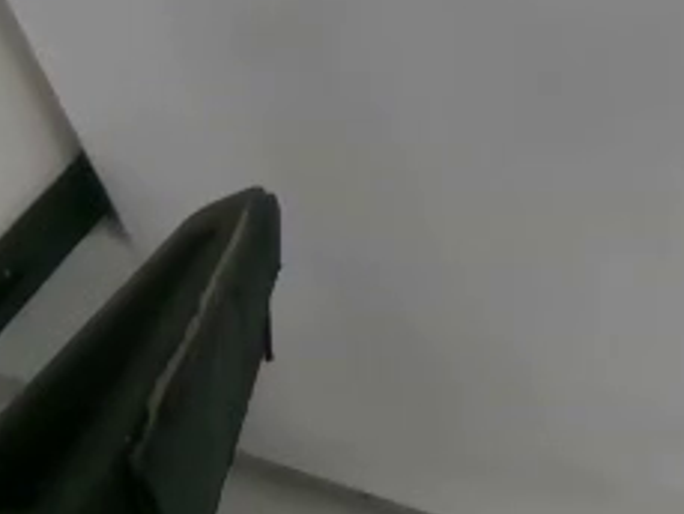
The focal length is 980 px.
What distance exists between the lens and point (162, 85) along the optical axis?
44.8 centimetres

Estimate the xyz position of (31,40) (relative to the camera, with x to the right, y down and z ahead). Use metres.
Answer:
(-0.129, -0.094, 0.468)

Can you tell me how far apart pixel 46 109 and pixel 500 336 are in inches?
9.61

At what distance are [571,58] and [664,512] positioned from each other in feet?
0.978

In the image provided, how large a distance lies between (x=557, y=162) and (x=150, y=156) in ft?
0.715

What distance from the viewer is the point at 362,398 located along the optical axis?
588 millimetres

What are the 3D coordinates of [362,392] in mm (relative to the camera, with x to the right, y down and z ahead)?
(15, 79, 581)

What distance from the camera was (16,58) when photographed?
49.3 cm

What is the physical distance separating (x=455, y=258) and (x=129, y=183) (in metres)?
0.179

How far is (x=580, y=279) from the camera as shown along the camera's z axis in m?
0.399

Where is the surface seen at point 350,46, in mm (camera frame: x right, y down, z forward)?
(5, -77, 368)

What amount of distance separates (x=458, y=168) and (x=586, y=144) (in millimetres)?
63

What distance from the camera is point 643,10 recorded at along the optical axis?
0.941 feet

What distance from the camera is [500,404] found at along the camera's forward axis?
1.672ft

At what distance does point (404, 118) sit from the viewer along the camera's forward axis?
1.257ft

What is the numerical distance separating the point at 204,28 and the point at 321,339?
0.207m

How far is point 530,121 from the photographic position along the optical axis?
1.140 feet

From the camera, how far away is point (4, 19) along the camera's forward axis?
1.609ft
